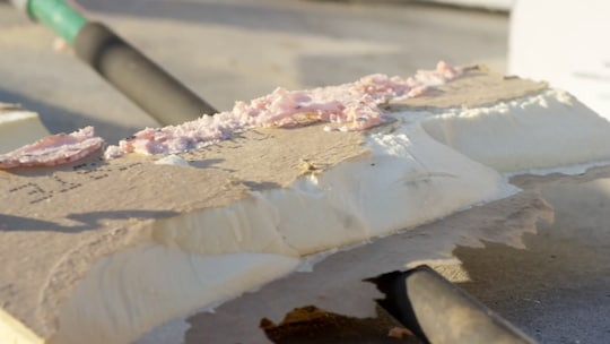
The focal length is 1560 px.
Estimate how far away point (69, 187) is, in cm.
96.1
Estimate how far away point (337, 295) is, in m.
0.932
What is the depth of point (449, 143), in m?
1.075
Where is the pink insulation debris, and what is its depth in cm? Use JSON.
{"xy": [292, 113], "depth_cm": 107.4}
